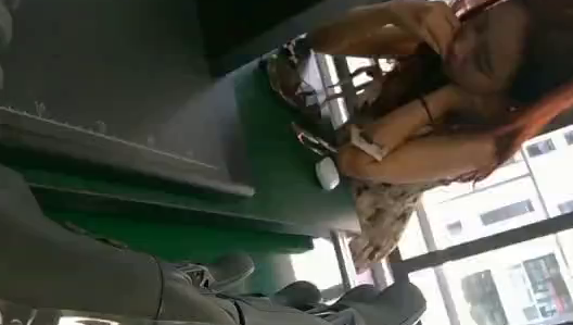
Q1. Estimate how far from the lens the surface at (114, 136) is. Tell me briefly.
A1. I'd estimate 370 millimeters.

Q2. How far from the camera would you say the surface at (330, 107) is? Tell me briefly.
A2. Depth: 921 millimeters.

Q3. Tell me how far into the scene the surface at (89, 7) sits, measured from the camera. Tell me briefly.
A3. I'd estimate 399 millimeters.

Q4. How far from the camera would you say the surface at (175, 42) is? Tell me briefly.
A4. That's 499 millimeters.

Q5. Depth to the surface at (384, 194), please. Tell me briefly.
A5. About 979 millimeters from the camera.

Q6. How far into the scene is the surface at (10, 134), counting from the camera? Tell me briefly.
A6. Roughly 296 millimeters from the viewpoint.

